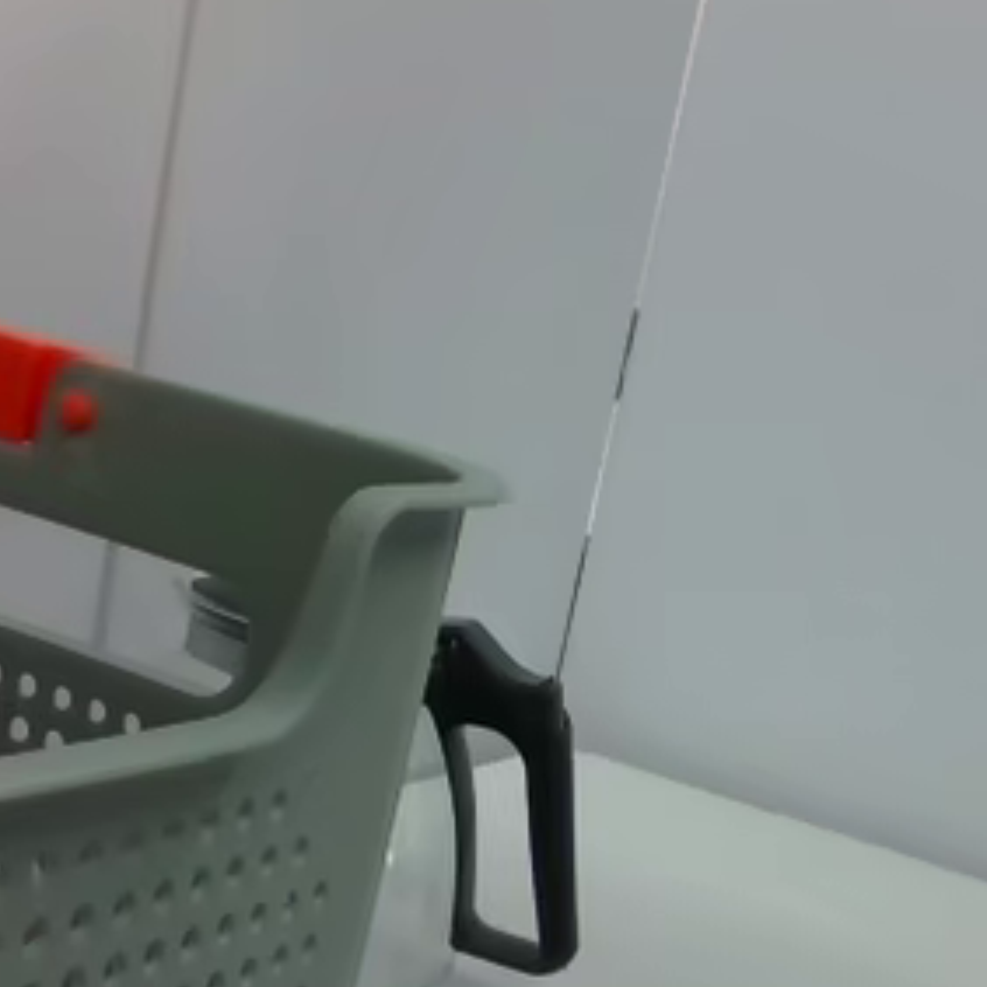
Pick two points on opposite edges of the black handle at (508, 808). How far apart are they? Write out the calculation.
Actual size ~ 10.6 cm
Endpoints: (491, 637), (526, 972)
Apparent size = sqrt((526 - 491)**2 + (972 - 637)**2) = 337 px
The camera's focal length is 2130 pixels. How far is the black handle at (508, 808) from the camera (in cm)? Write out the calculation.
Depth = focal length * actual size / apparent size = 2130 * 10.6 / 337 = 67.0 cm
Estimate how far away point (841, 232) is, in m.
0.962
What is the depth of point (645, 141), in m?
0.963
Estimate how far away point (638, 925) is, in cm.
79.5
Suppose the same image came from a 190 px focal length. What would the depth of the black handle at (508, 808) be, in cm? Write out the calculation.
Depth = focal length * actual size / apparent size = 190 * 10.6 / 337 = 6.0 cm
